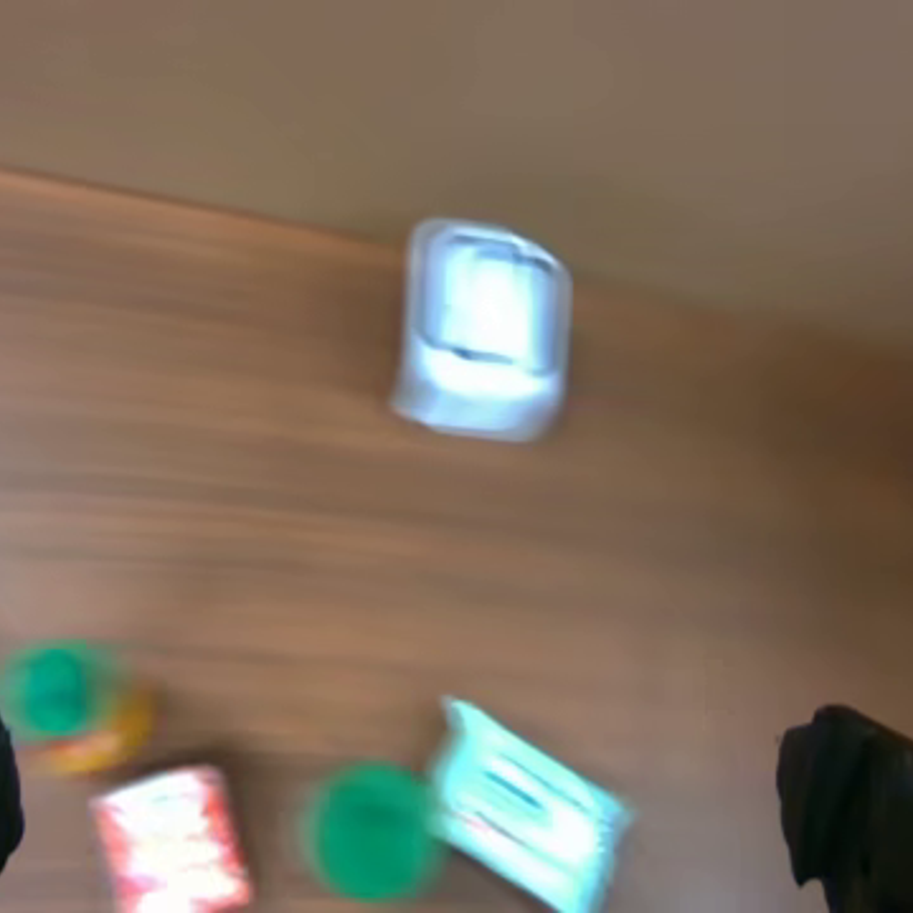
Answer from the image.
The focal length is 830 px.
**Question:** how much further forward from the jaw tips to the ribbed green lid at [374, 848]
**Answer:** 21 cm

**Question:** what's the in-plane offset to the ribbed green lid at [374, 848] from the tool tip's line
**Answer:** left by 2 cm / down by 28 cm

